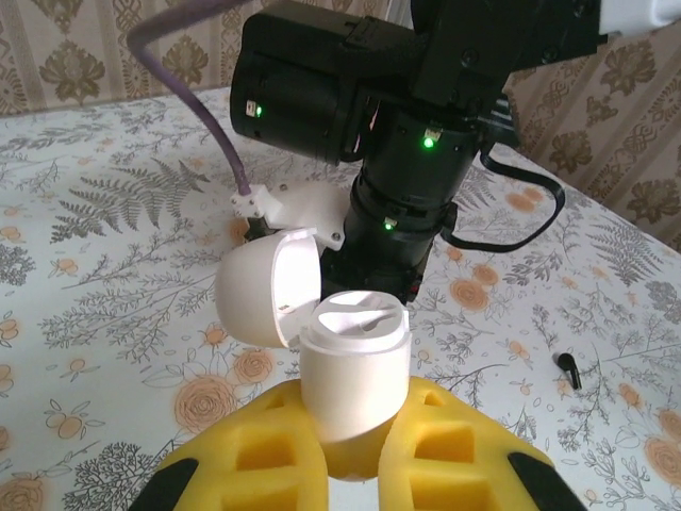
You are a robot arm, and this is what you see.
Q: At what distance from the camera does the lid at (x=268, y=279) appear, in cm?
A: 6.9 centimetres
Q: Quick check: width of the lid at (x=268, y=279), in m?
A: 0.021 metres
